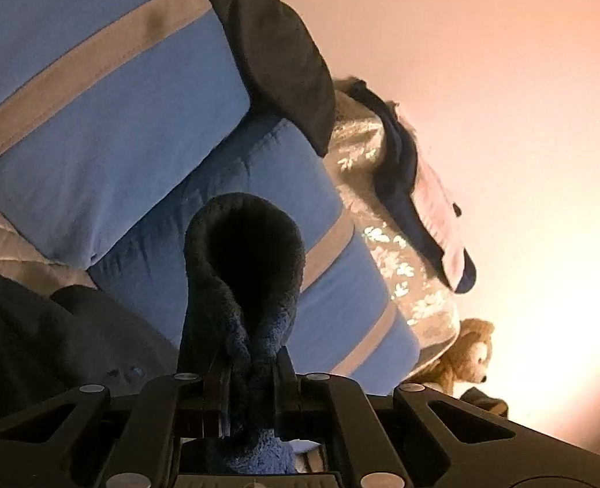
Q: Need depth of the small brown stuffed toy seen at 469,350 from the camera. (in mm) Use a full sentence.
A: The small brown stuffed toy seen at 469,350 has a depth from the camera of 1104 millimetres.
Q: Which is closer to where the photo was taken from, the spot at pixel 571,205 or the dark cloth seen at 258,12? Use a full sentence.
A: Of the spot at pixel 571,205 and the dark cloth seen at 258,12, the camera is closer to the dark cloth seen at 258,12.
Q: The wall seen at 518,76 — depth, in mm? Use a full sentence.
A: Along the camera's viewing axis, the wall seen at 518,76 is 860 millimetres out.
Q: How far is the shiny flowered cover seen at 380,220 located from the dark cloth seen at 258,12, in mm? Use a full sentence.
A: The 3D distance between the shiny flowered cover seen at 380,220 and the dark cloth seen at 258,12 comes to 409 millimetres.
Q: Which sits further from the lens, the spot at pixel 104,373 or the shiny flowered cover seen at 380,220? Use a full sentence.
A: Of the shiny flowered cover seen at 380,220 and the spot at pixel 104,373, the camera is farther from the shiny flowered cover seen at 380,220.
